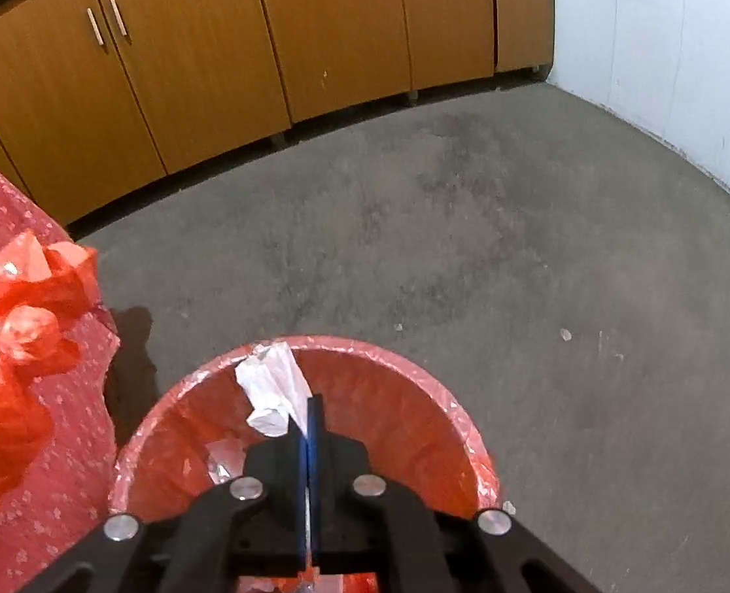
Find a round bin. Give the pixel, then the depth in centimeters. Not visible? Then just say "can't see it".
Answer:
(464, 426), 26.7 cm
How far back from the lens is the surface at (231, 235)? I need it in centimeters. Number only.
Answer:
87.1
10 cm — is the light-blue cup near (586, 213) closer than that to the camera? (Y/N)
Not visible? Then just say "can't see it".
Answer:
can't see it
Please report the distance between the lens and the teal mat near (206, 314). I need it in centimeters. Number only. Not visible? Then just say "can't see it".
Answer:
can't see it
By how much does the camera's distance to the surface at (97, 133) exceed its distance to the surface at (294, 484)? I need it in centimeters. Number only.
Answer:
71.4
